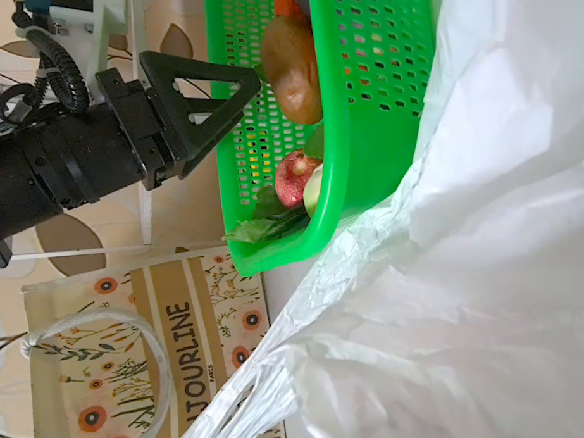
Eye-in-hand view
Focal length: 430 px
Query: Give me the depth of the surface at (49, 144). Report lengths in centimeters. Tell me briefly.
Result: The z-distance from the camera to the surface at (49, 144) is 29.9 cm.
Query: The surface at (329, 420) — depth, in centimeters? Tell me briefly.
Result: The camera sees the surface at (329, 420) at a depth of 9.9 cm.
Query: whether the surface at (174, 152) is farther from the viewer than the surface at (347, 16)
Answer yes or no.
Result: Yes
